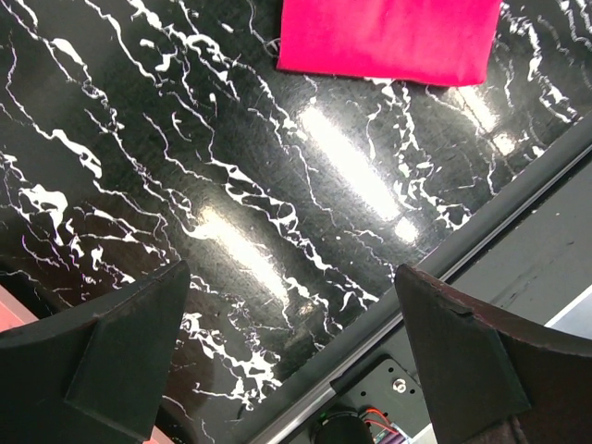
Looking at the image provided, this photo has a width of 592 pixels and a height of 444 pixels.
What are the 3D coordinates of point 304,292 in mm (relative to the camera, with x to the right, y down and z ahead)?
(8, 69, 368)

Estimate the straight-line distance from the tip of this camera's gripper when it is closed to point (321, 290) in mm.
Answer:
227

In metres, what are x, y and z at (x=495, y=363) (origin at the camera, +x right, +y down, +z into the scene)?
(0.043, 0.030, 0.078)

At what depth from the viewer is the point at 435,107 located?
0.344 metres

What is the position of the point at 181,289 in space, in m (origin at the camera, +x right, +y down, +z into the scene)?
(-0.045, 0.025, 0.139)

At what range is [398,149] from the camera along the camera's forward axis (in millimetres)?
348

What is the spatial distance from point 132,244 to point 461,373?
314 mm

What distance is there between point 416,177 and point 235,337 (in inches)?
9.60

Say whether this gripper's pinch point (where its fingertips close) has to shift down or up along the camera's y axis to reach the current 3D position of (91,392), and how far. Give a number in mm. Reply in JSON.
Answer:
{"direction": "down", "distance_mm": 17}

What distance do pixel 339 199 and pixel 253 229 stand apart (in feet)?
0.287

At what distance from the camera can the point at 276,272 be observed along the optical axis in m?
0.360

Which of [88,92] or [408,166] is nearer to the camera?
[88,92]

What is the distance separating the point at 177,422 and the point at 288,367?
0.434ft

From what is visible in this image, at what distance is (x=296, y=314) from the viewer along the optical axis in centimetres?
37.2

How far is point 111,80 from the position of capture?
305 mm

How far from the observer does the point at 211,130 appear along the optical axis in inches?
12.75

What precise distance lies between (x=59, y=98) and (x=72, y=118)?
0.019 metres

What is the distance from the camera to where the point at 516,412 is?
7.0cm

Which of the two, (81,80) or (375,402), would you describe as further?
(375,402)

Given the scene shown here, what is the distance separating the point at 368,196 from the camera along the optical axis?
1.164 feet

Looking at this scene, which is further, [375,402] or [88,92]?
[375,402]

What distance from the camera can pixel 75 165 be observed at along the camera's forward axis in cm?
31.6

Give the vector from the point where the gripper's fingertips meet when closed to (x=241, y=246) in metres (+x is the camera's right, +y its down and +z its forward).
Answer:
(-0.052, 0.001, 0.201)

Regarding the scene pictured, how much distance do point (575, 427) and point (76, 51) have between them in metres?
0.376

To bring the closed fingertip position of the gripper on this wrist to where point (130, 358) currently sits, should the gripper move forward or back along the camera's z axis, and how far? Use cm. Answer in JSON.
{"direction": "back", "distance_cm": 5.3}
